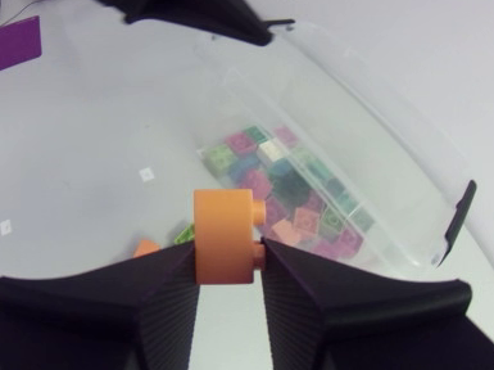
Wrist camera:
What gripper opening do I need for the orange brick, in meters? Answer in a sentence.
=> The span of the orange brick from edge to edge is 0.020 metres.
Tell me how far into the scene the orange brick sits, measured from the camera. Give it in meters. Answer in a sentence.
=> Looking through the camera, the orange brick is about 0.092 metres away.
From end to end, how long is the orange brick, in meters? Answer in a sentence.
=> Along its longest axis, the orange brick measures 0.031 metres.
